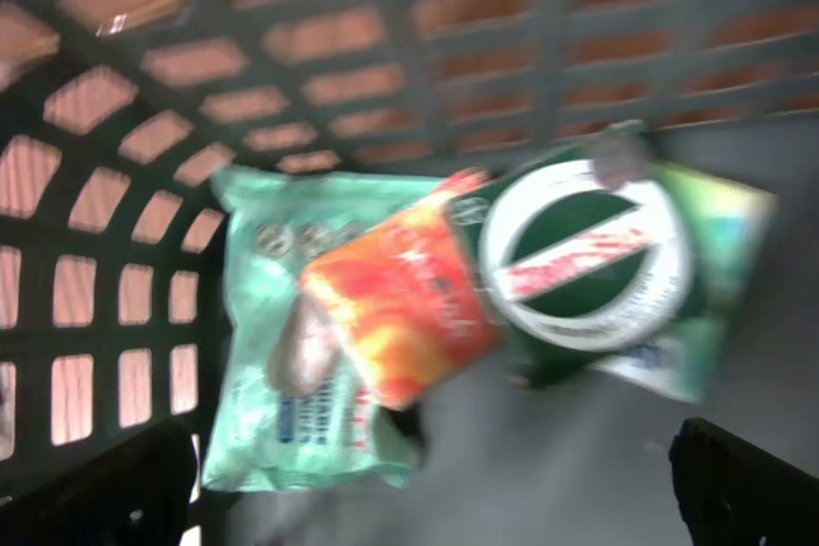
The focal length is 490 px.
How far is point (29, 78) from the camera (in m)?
0.119
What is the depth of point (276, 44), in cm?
12.2
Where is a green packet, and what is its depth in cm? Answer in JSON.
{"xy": [291, 442], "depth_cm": 17.5}
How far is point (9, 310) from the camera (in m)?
0.134
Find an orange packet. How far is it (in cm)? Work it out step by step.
Pixel: (389, 285)
Endpoints: (384, 222), (477, 357)
Span in pixels = sqrt((477 - 384)^2 + (357 - 222)^2) = 164 px
Real span ≈ 5.4 cm
Distance from the camera = focal length * real span / span in pixels = 490 * 5.4 / 164 = 16.1 cm
